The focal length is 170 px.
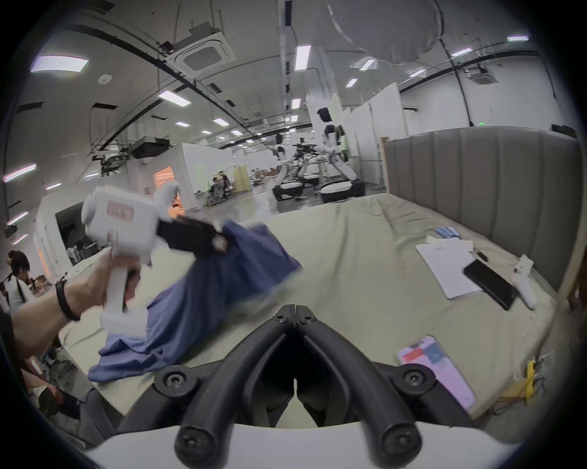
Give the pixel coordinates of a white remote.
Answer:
(524, 286)

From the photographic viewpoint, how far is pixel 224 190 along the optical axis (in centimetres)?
708.9

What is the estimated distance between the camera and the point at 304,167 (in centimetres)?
499.1

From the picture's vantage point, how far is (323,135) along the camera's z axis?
7.764ft

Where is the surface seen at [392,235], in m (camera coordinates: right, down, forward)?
(0.334, 0.003, 0.525)

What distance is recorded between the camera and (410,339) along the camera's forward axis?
0.210m

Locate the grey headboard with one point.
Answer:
(482, 190)

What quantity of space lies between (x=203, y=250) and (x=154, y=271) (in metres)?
0.716

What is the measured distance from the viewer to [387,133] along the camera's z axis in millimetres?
2361

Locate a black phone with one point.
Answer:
(491,283)

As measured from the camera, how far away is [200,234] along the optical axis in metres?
0.248

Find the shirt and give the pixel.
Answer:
[222,286]

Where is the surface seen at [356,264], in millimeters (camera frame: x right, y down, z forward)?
(169, 80, 443)

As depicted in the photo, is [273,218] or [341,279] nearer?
[341,279]

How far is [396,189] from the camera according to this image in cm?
92.9

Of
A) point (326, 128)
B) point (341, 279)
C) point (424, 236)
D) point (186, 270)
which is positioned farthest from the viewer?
point (326, 128)

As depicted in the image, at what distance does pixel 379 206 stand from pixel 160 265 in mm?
1190

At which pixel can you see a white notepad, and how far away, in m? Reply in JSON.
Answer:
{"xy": [444, 270], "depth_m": 0.309}

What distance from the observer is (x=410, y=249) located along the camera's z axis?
1.408ft

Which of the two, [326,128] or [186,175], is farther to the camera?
[186,175]

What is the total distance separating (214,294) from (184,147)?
27.007ft

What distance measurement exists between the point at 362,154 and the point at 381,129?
1170mm

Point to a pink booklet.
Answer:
[438, 371]
